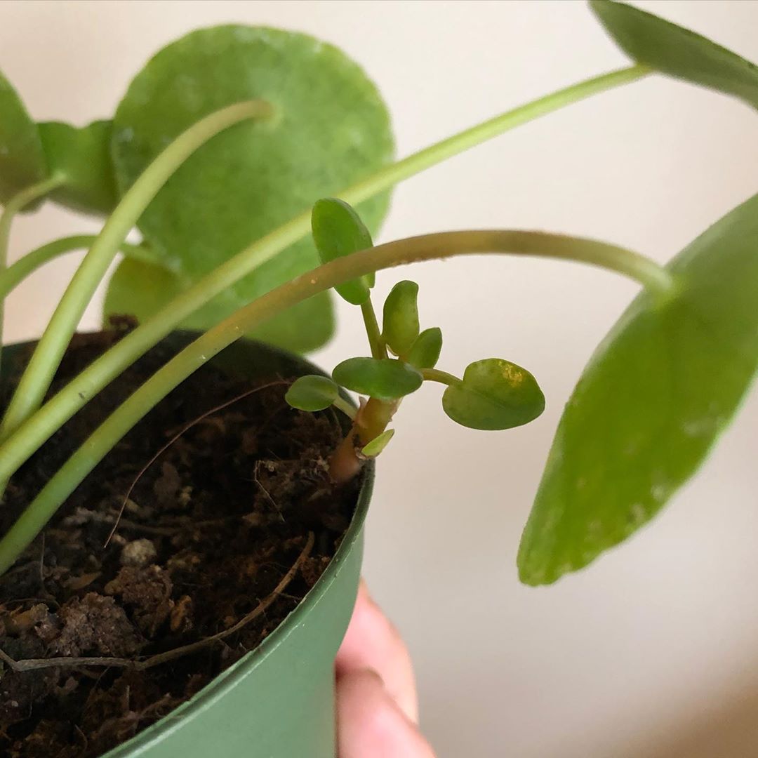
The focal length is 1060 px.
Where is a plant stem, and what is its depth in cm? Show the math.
Pixel: (373, 330)
Edges: (369, 295), (380, 358)
Size in the image = √((380 - 369)² + (358 - 295)²) = 64 px
Physical size ≈ 1.2 cm
Depth = focal length · physical size / size in the image = 1060 · 1.2 / 64 = 19.9 cm
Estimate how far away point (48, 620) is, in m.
0.19
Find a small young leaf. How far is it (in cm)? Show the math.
Pixel: (342, 243)
Edges: (326, 198), (362, 304)
Size in the image = √((362 - 326)² + (304 - 198)²) = 112 px
Physical size ≈ 2.0 cm
Depth = focal length · physical size / size in the image = 1060 · 2.0 / 112 = 18.9 cm
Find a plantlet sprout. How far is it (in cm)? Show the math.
Pixel: (410, 363)
Edges: (313, 207), (470, 427)
Size in the image = √((470 - 313)² + (427 - 207)²) = 270 px
Physical size ≈ 4.8 cm
Depth = focal length · physical size / size in the image = 1060 · 4.8 / 270 = 18.8 cm
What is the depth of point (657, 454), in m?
0.16
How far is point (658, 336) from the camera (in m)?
0.17
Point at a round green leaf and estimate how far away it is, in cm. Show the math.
Pixel: (251, 152)
Edges: (140, 220), (365, 75)
Size in the image = √((365 - 140)² + (220 - 75)²) = 268 px
Physical size ≈ 6.7 cm
Depth = focal length · physical size / size in the image = 1060 · 6.7 / 268 = 26.5 cm
